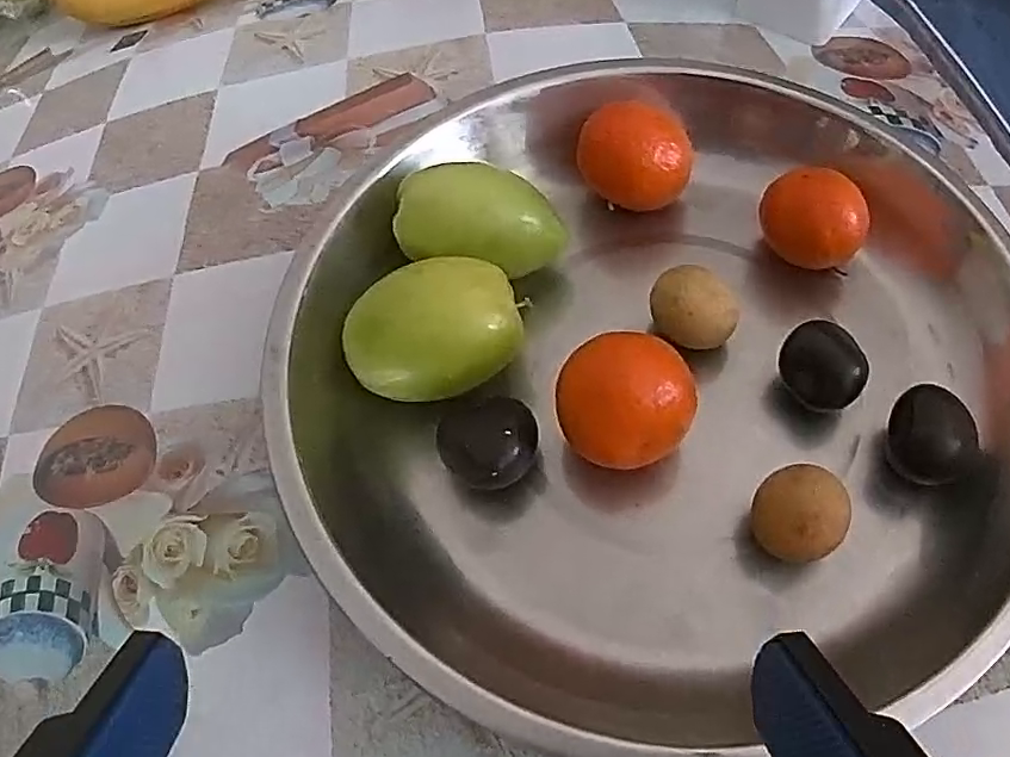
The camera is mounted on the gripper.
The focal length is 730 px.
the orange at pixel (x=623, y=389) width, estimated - 3.6 cm
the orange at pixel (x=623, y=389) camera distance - 17.5 cm
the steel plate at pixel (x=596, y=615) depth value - 18.2 cm
